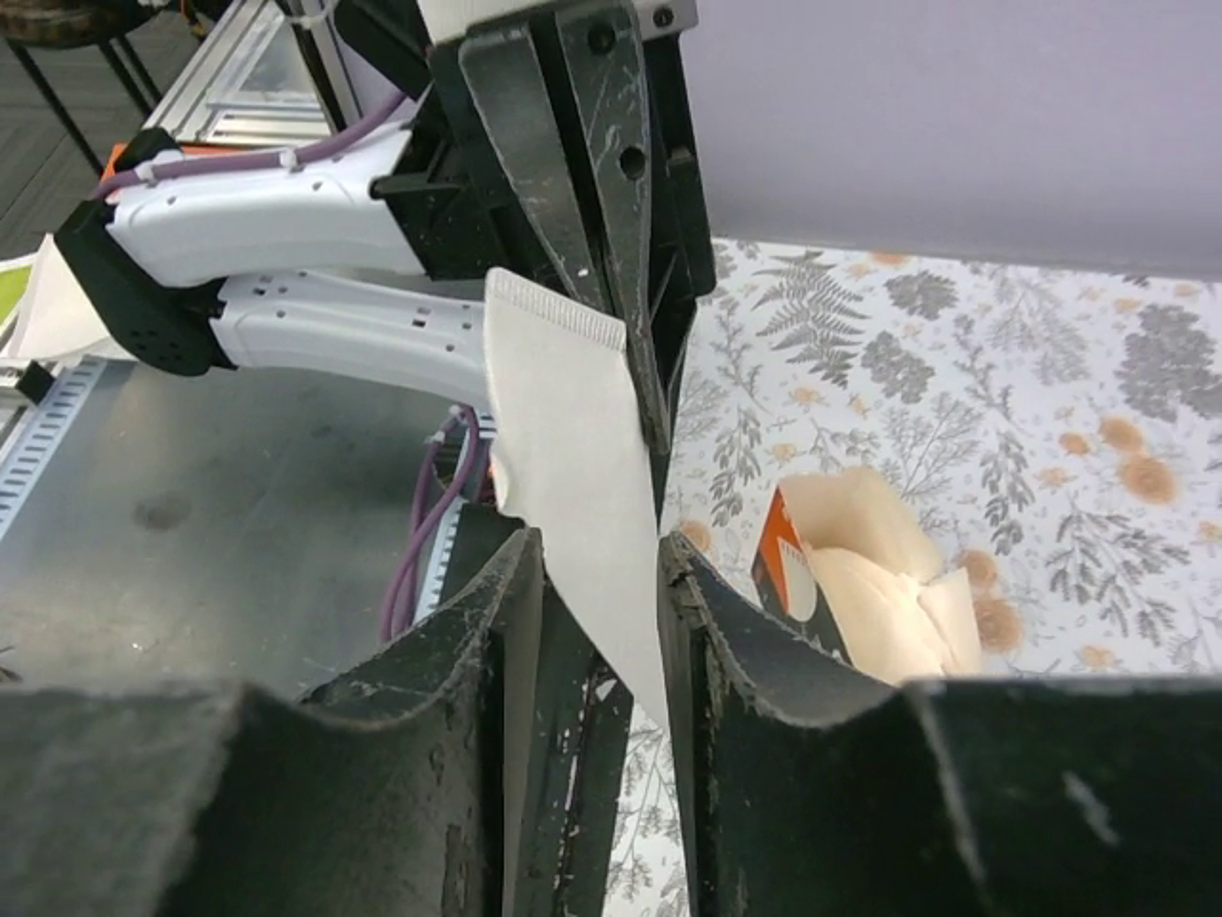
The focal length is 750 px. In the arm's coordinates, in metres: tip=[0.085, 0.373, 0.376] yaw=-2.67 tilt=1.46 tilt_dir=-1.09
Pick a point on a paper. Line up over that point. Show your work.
Paper: pixel (569, 457)
Going straight down, the gripper lands at: (603, 633)
Gap right in the picture ~ -0.008 m
Gap up in the picture ~ 0.035 m
Picture right, in the arm's axes = (cos(yaw), sin(yaw)) = (cos(-2.67), sin(-2.67)) = (-0.891, -0.454)
Picture up, in the arm's axes = (-sin(yaw), cos(yaw)) = (0.454, -0.891)
Move = gap right * picture right + gap up * picture up = -0.008 * (-0.891, -0.454) + 0.035 * (0.454, -0.891) = (0.023, -0.028) m
Goal = tip + move = (0.085, 0.373) + (0.023, -0.028) = (0.108, 0.345) m
Length of the move = sqrt(0.023**2 + (-0.028)**2) = 0.036 m
Already lined up (within 0.02 m)? 0.036 >= 0.02, so no
